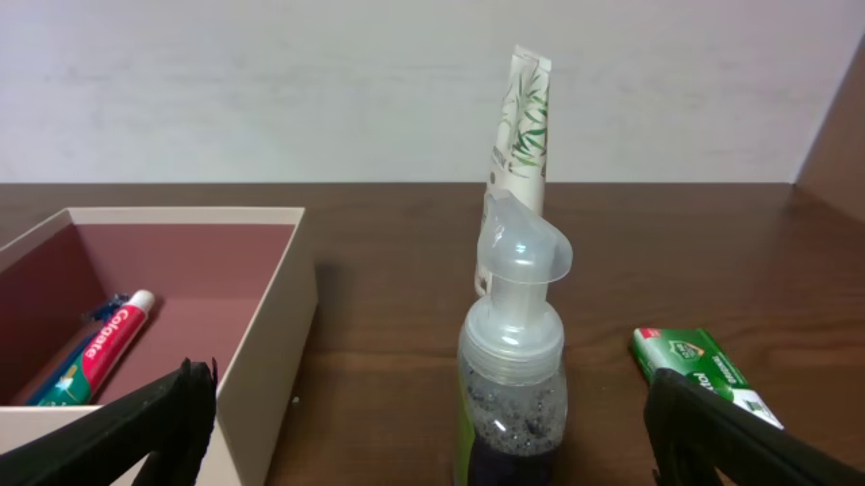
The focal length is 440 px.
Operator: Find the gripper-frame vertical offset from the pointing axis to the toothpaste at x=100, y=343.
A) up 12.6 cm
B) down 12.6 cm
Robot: B
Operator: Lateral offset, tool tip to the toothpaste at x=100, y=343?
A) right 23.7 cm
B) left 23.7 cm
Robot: B
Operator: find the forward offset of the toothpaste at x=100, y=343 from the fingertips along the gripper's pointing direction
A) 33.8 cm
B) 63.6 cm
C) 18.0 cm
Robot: C
